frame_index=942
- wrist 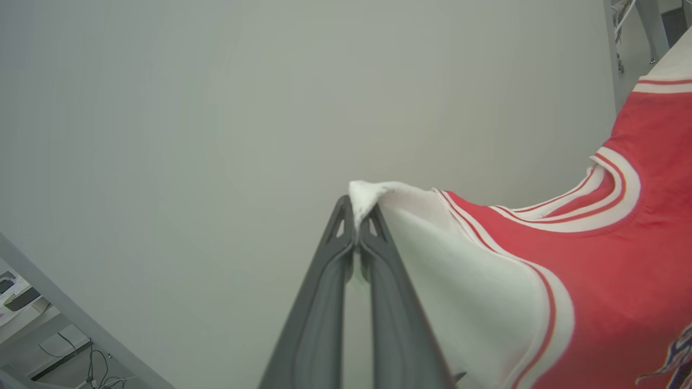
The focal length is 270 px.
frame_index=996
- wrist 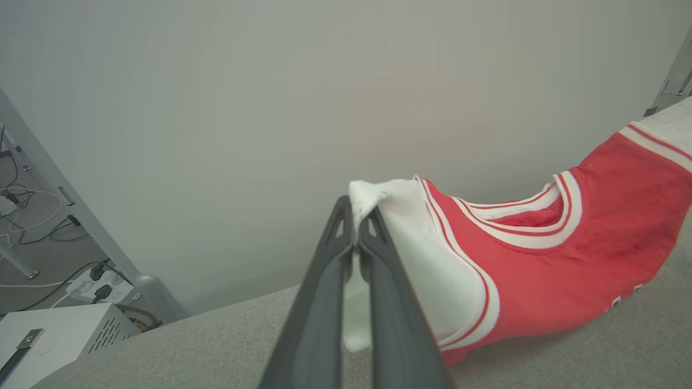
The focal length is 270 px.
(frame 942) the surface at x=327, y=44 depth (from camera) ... 41 cm
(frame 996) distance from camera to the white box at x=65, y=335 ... 48 cm
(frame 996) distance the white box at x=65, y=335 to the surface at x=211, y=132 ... 52 cm
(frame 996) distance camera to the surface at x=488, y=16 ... 38 cm
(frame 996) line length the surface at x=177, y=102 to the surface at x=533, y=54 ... 55 cm
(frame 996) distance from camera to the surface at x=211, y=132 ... 38 cm
